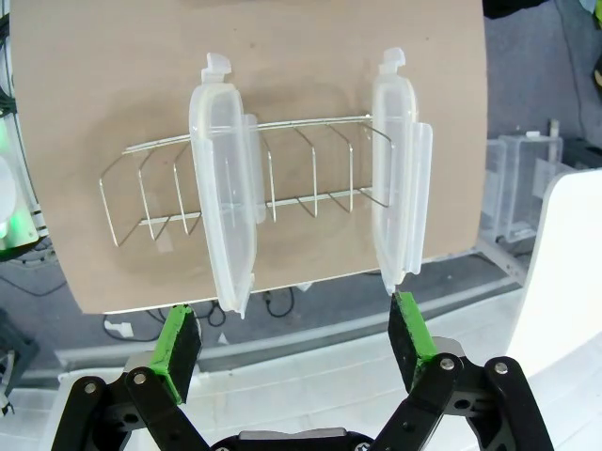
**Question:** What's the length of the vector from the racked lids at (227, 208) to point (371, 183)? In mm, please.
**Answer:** Estimated: 218 mm.

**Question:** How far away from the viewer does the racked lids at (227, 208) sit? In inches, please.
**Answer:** 9.9 in, roughly.

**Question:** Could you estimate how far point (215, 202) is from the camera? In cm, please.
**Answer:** 22.3 cm, roughly.

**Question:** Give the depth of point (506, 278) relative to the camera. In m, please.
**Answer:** It's 1.838 m away.

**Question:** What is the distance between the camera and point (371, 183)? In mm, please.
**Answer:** Point (371, 183) sits about 412 mm away.

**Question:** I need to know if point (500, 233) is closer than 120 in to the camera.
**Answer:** yes

